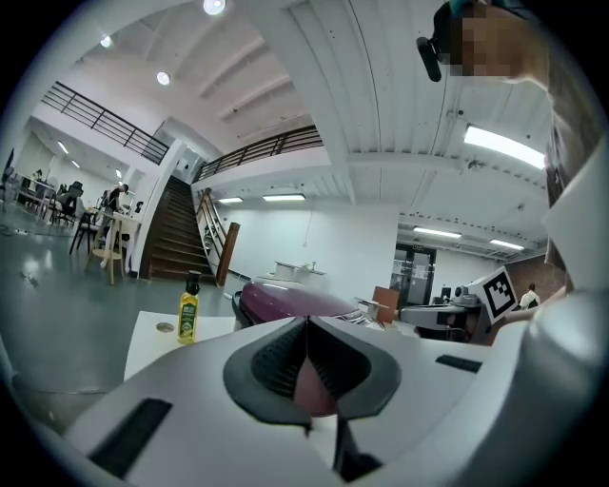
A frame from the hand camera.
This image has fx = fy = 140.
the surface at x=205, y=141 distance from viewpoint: 191.9 in
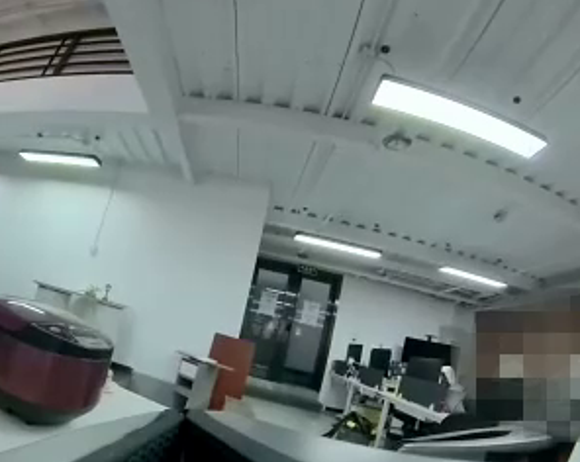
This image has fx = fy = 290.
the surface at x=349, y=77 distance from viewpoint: 83.6 in
